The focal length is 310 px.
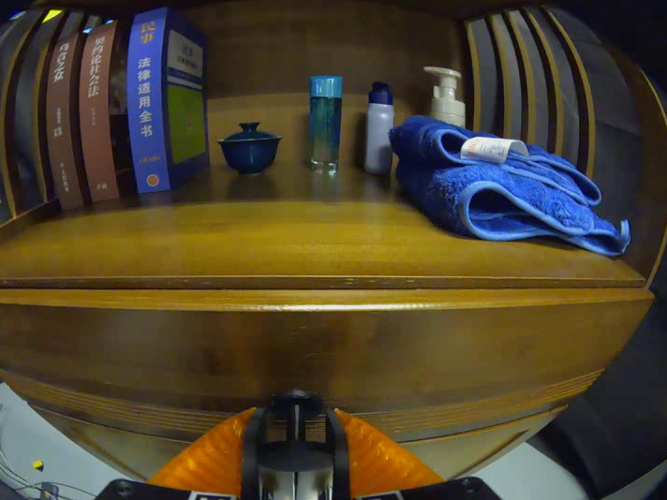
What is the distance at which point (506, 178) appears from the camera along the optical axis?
0.520 feet

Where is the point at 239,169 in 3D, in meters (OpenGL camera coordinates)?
(-0.107, 0.111, -0.340)

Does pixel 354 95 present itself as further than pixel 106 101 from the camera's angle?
Yes

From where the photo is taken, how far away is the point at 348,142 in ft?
1.55

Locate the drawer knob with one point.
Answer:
(295,407)

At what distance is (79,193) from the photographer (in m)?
0.24

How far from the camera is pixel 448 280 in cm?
12.9

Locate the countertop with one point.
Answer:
[291, 242]

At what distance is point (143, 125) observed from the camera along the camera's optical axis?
0.25 m

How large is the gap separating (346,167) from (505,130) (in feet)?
0.78

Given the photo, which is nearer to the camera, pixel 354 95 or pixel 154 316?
pixel 154 316

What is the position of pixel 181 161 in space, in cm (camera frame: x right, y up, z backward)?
(-16.9, 12.4, -31.1)

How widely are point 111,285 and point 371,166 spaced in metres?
0.33

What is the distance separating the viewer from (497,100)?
340 mm

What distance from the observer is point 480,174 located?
6.16 inches

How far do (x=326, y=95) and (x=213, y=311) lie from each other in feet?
1.09

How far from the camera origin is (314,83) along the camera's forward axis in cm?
32.5

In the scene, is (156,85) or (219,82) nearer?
(156,85)
